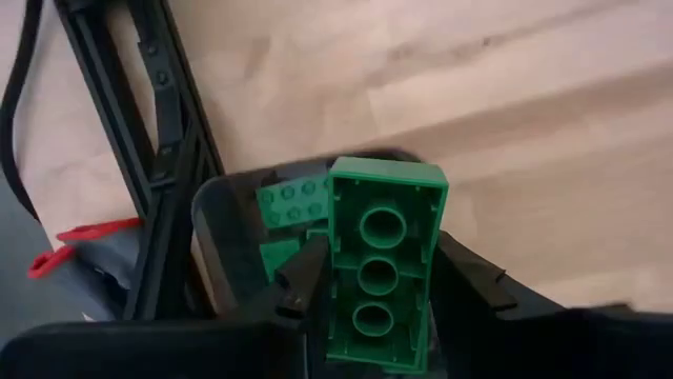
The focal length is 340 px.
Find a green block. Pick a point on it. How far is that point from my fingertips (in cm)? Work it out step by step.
Where the fingertips would meet: at (370, 252), depth ≈ 11.0 cm
Green block: at (290, 200), depth ≈ 24.7 cm
Ahead = object depth − fingertip depth = 24.7 − 11.0 = 13.7 cm
Right of the fingertips ≈ -4.5 cm
Down from the fingertips ≈ -1.3 cm
Distance = √(ahead² + right² + down²) = √(13.7² + (-4.5)² + (-1.3)²) = 14.5 cm
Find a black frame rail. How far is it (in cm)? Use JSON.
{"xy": [164, 174], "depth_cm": 22.2}
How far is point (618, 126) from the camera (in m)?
0.231
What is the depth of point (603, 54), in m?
0.222
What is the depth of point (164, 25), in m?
0.245
